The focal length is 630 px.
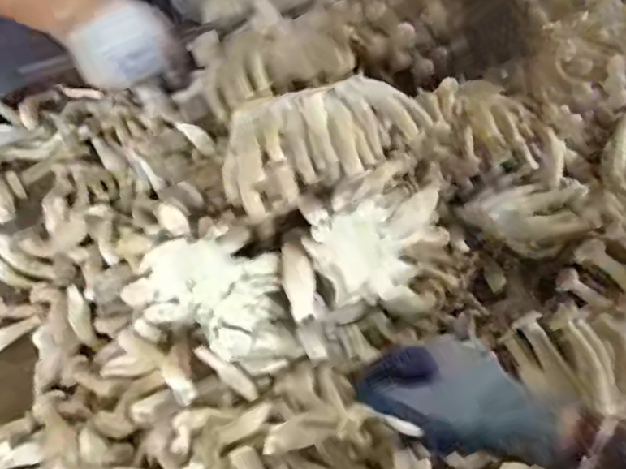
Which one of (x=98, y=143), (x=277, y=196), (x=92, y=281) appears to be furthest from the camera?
(x=98, y=143)

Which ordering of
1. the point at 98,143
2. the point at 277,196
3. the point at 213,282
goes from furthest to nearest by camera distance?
the point at 98,143 > the point at 277,196 > the point at 213,282

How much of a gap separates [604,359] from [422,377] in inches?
6.85

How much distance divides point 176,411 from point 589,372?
0.343 meters

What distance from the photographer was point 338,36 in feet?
2.068

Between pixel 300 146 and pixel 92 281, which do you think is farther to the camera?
pixel 92 281

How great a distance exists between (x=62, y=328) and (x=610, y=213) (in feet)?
1.717

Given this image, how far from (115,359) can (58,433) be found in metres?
0.077

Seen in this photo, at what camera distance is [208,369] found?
22.00 inches

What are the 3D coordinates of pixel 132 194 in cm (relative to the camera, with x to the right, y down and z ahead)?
(-19.5, -4.4, 68.8)

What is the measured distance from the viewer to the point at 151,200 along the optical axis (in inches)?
26.63

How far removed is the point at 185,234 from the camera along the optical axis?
52.9 cm

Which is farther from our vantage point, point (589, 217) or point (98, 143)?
point (98, 143)

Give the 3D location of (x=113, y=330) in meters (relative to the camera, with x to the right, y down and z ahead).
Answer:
(-0.195, 0.094, 0.621)

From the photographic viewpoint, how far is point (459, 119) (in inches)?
23.07

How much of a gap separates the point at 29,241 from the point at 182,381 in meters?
0.255

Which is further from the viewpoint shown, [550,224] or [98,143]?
[98,143]

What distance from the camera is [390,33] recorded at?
2.119ft

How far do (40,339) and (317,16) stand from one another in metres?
0.414

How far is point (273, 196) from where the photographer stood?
22.64 inches

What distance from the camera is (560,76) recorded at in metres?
0.650

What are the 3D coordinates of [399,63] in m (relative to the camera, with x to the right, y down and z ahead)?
(0.096, -0.188, 0.689)

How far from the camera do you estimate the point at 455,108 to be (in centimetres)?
59.6
